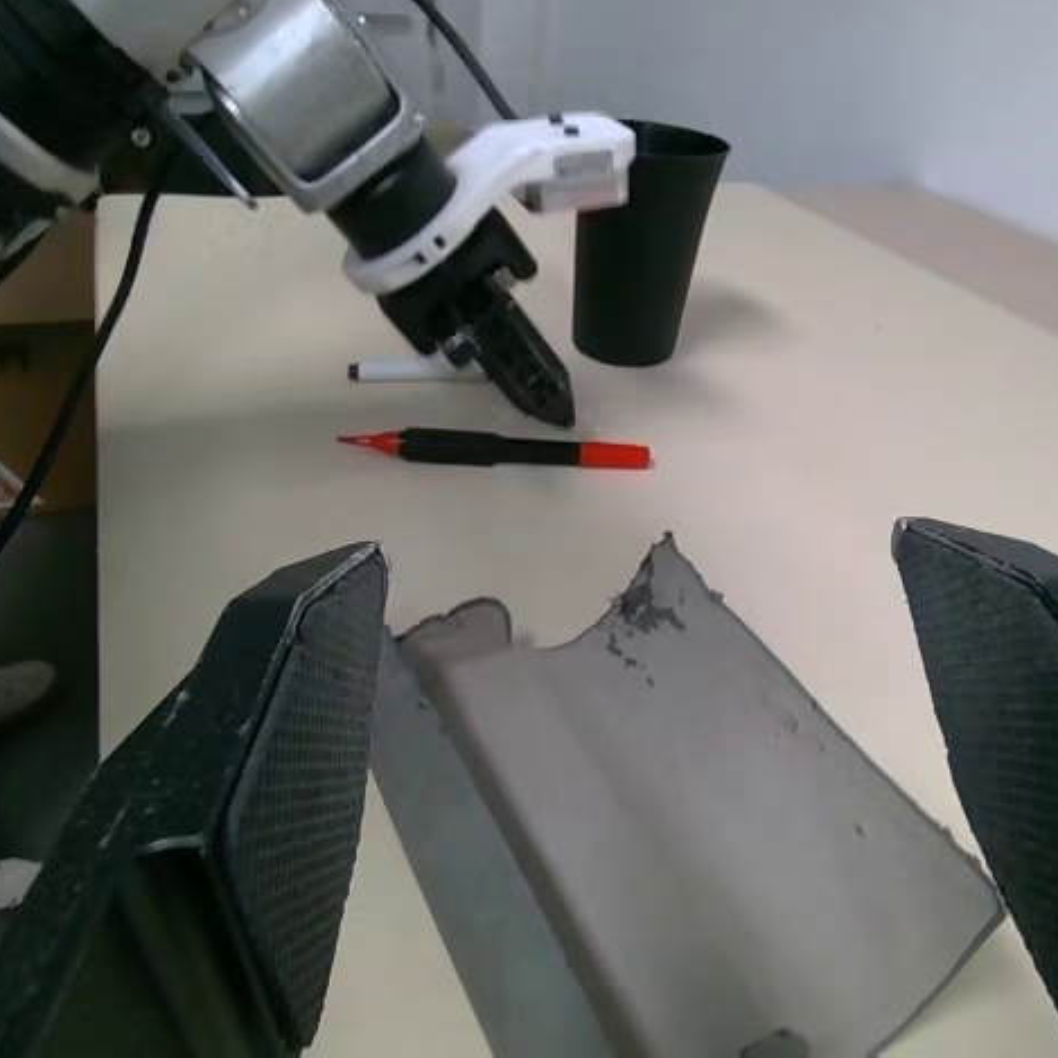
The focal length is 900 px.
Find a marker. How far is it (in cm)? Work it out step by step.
Pixel: (497, 447)
Edge pixels: (339, 441), (650, 457)
Apparent span = sqrt((650 - 339)**2 + (457 - 441)**2) = 311 px
Actual span ~ 14.1 cm
Distance = focal length * actual span / apparent span = 900 * 14.1 / 311 = 40.8 cm
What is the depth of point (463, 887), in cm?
21.3
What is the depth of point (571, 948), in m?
0.21
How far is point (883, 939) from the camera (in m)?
0.22
